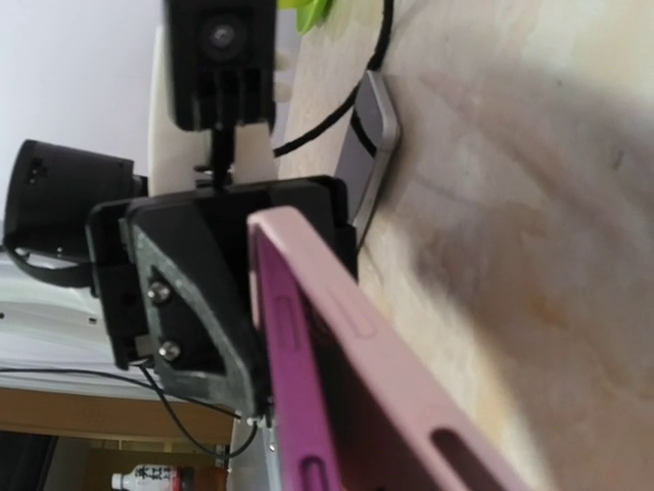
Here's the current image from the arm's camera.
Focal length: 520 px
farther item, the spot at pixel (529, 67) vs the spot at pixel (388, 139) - The spot at pixel (388, 139).
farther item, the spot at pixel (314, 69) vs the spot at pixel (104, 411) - The spot at pixel (104, 411).
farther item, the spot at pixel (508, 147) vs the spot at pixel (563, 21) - The spot at pixel (508, 147).
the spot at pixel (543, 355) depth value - 5.5 in.
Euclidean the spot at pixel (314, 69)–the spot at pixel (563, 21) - 15.8 in.
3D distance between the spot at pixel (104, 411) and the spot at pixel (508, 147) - 67.7 in.
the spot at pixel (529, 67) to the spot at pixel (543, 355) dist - 3.6 in.
